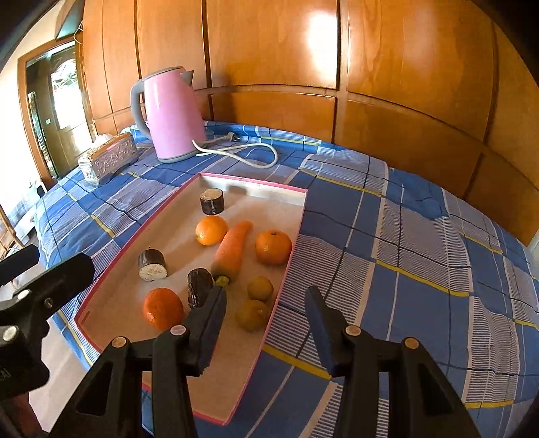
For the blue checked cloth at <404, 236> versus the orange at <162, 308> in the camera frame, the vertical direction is up.
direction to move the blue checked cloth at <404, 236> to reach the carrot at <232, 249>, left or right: left
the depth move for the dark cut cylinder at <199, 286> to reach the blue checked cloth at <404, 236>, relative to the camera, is farther
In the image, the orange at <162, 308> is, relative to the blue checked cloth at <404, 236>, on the left.
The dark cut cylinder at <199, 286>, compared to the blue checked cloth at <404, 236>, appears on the left side in the image.
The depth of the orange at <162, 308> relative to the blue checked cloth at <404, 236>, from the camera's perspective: closer.
